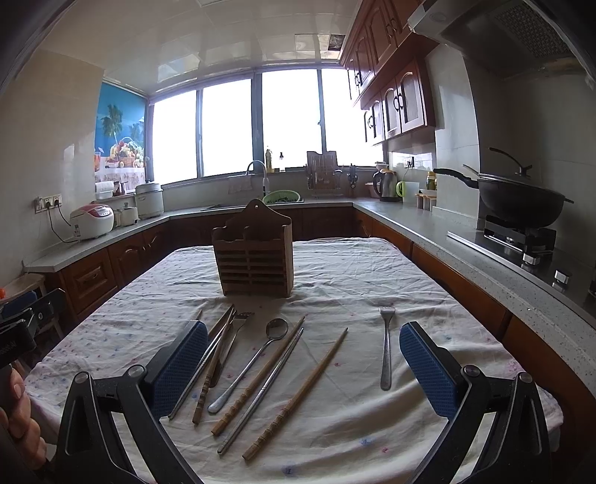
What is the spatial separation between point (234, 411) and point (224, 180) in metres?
2.180

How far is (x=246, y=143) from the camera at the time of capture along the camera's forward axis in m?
2.132

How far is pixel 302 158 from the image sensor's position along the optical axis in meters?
2.166

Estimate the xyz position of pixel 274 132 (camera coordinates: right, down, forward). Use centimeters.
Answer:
(-29.1, -126.2, 209.7)

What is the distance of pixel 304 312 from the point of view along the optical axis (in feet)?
1.269

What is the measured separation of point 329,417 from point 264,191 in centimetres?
193.3

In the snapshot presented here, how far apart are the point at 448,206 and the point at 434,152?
63.2 centimetres

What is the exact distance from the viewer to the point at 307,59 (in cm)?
172.9

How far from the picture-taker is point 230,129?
207.9 cm

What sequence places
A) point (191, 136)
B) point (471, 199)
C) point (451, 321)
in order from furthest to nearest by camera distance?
point (191, 136)
point (471, 199)
point (451, 321)

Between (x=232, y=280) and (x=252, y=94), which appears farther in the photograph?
(x=252, y=94)

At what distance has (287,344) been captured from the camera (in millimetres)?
305

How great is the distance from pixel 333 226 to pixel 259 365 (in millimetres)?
1416

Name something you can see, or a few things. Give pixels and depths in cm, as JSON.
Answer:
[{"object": "fork", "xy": [386, 346], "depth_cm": 28.3}, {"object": "spoon", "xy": [276, 329], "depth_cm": 32.1}, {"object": "wooden utensil holder", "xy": [255, 256], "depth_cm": 42.0}, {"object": "tabletop", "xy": [372, 268], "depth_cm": 54.7}]

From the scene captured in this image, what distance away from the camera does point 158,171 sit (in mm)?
2169

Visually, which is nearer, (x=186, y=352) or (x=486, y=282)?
(x=186, y=352)

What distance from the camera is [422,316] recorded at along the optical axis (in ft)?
1.106

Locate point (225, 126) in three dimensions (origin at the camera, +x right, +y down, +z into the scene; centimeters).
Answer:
(-81.8, -137.3, 206.9)
